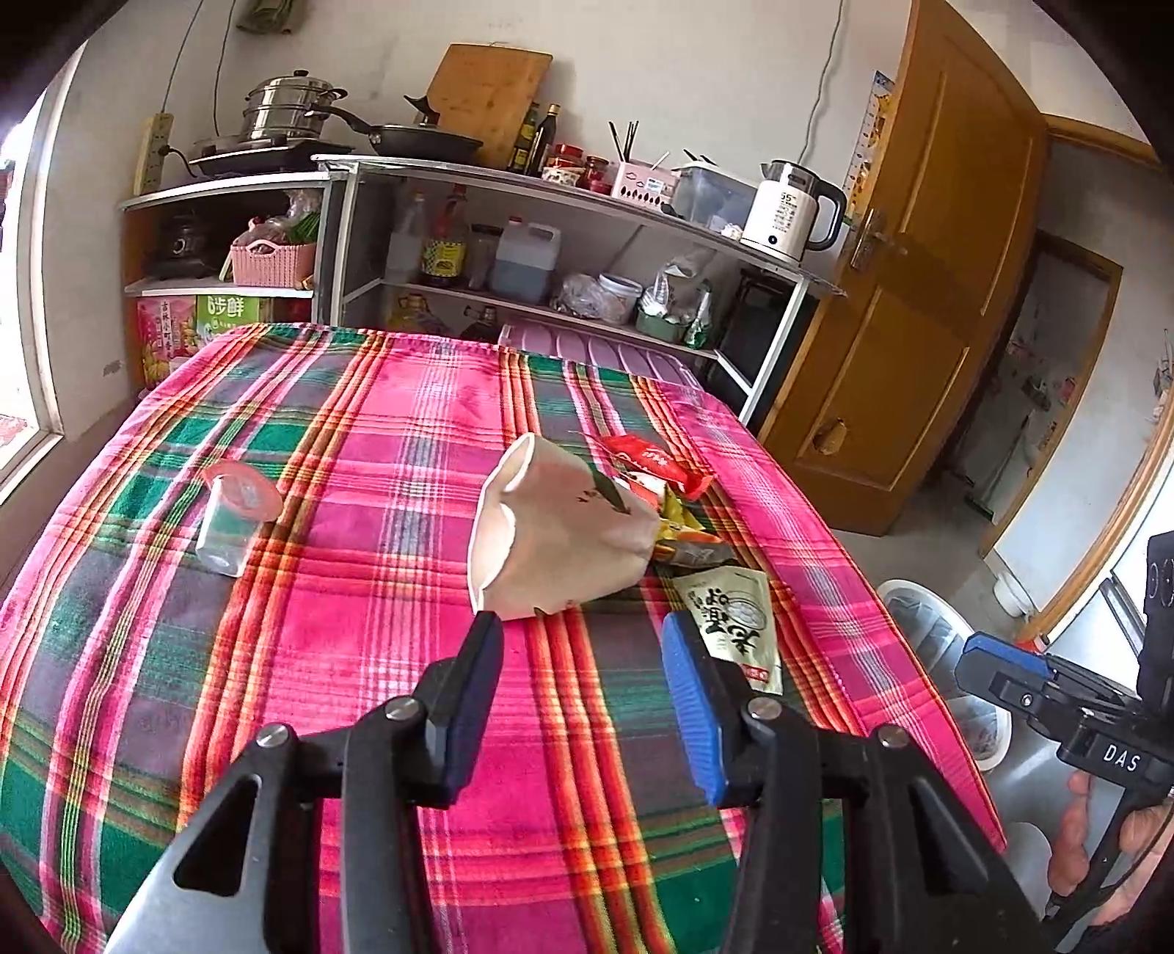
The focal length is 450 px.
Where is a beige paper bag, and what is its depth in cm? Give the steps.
Pixel: (557, 541)
Edges: (539, 612), (585, 461)
Apparent span = sqrt((585 - 539)^2 + (612 - 461)^2) = 158 px
Physical span ≈ 7.2 cm
Distance = focal length * physical span / apparent span = 450 * 7.2 / 158 = 20.5 cm
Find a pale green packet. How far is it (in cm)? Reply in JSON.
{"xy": [734, 616], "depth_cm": 21.2}
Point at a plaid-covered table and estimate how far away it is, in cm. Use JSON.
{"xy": [352, 632], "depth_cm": 17.0}
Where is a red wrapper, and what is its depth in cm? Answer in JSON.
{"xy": [654, 461], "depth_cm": 33.2}
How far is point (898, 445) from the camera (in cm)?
123.1
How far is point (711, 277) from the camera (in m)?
1.214
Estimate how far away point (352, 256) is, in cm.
80.6
